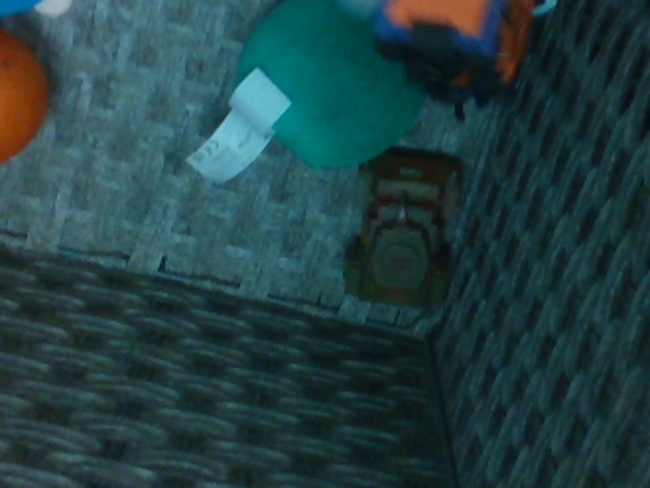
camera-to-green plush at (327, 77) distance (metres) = 0.52
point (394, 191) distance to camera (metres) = 0.57
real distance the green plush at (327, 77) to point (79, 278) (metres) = 0.16
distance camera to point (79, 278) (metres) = 0.59
